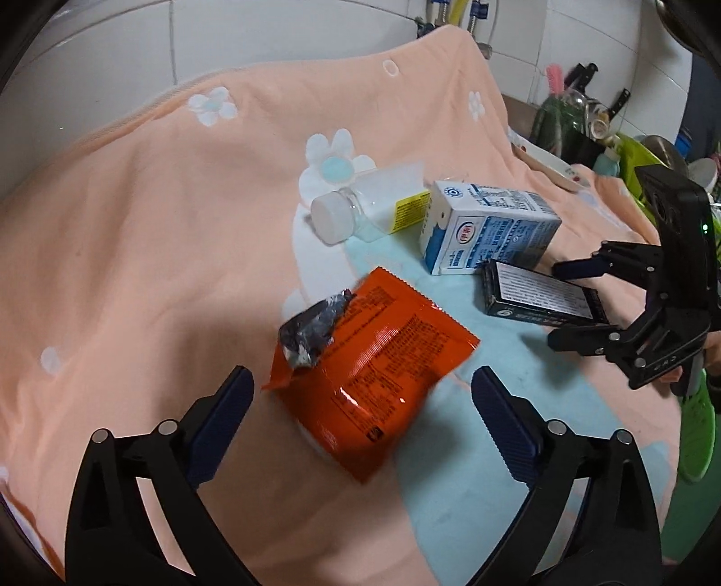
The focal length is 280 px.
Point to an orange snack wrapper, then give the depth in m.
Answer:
(374, 361), 0.140 m

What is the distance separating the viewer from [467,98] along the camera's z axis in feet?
1.006

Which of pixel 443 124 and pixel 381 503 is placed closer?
pixel 381 503

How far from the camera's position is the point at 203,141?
0.484ft

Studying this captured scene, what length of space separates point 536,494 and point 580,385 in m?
0.172

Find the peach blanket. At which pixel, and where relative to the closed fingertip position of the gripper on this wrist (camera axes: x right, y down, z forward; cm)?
(135,189), offset (-14.4, -9.9, -0.6)

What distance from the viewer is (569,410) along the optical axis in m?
0.142

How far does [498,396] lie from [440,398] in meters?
0.070

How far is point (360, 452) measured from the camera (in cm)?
11.7

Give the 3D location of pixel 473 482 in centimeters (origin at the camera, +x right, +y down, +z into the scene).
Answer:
(6.0, 10.4, 11.6)

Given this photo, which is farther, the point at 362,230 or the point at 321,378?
the point at 362,230

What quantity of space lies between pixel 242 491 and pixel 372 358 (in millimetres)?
101

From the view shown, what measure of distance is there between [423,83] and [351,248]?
255 millimetres

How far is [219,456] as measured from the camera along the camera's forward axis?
0.070 meters

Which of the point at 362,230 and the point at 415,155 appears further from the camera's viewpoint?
the point at 415,155

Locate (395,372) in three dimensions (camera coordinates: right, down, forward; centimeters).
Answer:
(1.7, 4.2, 13.9)

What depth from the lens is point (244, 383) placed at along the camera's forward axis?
9.6 centimetres

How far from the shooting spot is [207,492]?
10.0 centimetres

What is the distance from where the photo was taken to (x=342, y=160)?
26.3cm
